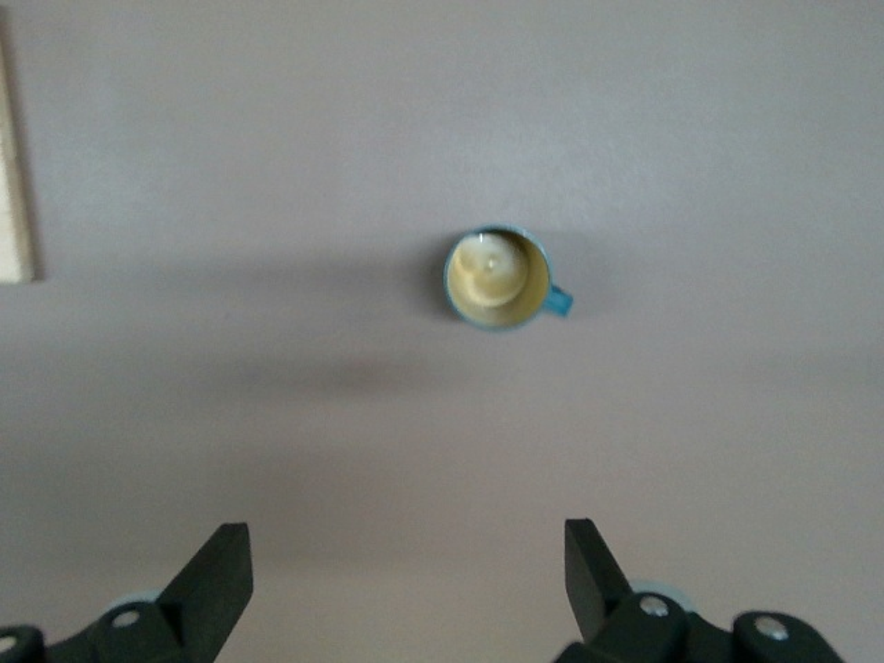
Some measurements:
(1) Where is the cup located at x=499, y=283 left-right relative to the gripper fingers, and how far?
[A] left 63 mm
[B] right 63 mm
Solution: B
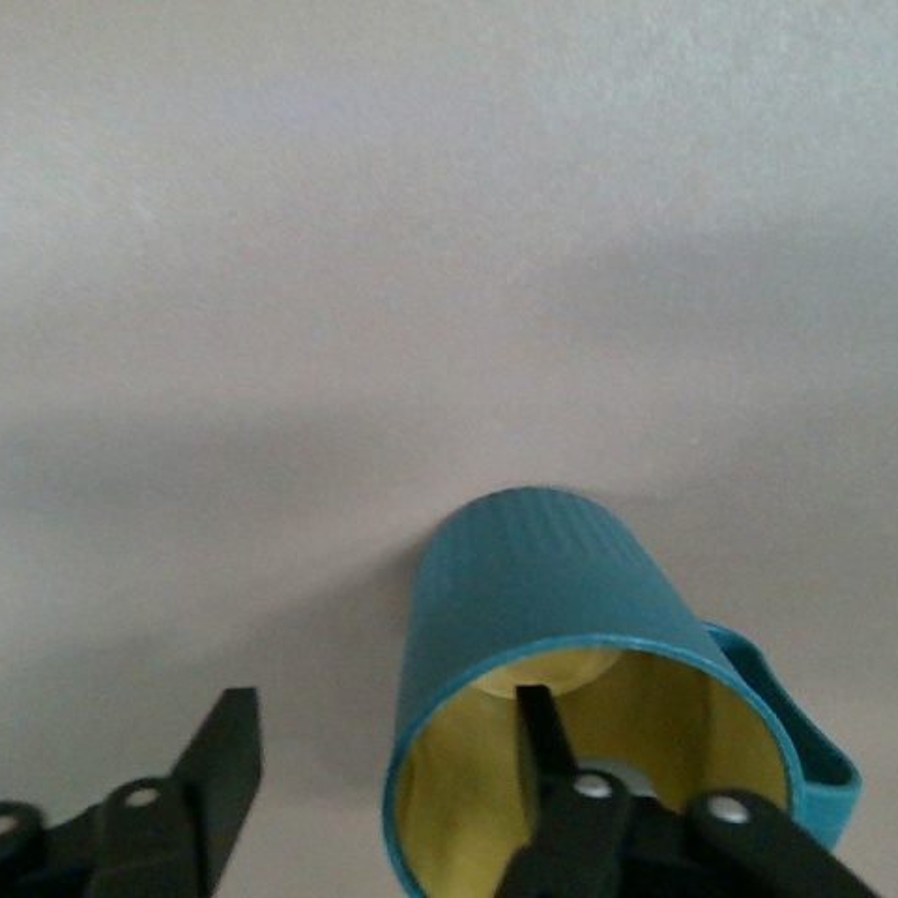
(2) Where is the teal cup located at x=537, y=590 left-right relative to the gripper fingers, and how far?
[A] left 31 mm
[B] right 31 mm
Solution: B
